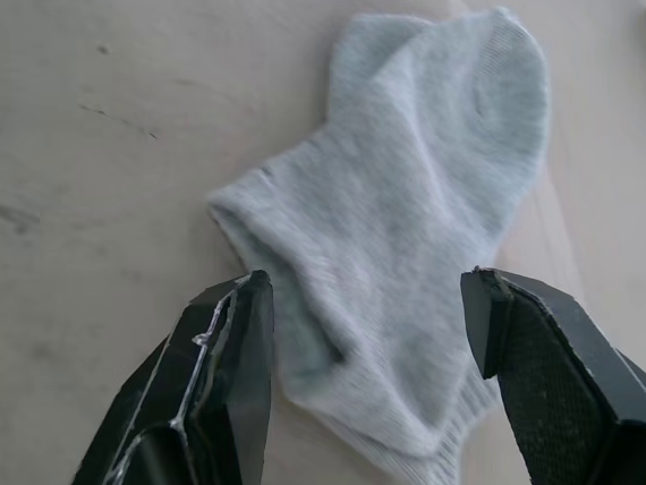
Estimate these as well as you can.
**How far is the spot at pixel (406, 266) from me, looking through this camera? Tell me briefly.**
About 14.1 cm.

**Estimate the distance that separates the spot at pixel (48, 406) and the spot at pixel (76, 396). Tell me briefly.**
Around 0.5 cm, point to point.

**For this image, is the camera closer to the spot at pixel (48, 406) or not, when compared with the spot at pixel (336, 132)? Answer yes or no.**
yes

**Guess how far the spot at pixel (77, 434) is from the lens. Tell me briefly.**
Approximately 8.8 cm.

**Do you think the spot at pixel (3, 373) or the spot at pixel (449, 430) is closer to the camera? Tell me briefly.**
The spot at pixel (3, 373) is nearer.

**How far does the camera sit from the spot at pixel (76, 396)? Tell me briefly.**
That's 9.0 cm.

**Taking depth into account, what's the distance between the spot at pixel (336, 132) and the spot at pixel (3, 373)? Tell me briefly.**
~11.2 cm

